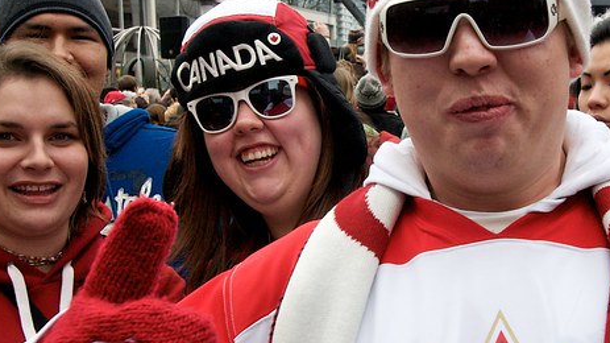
Looking through the camera, the hood of hoodie seen at (576, 174) is about 0.877 meters away.
Looking through the camera, the dark sunglasses lens seen at (510, 16) is about 0.842 meters away.
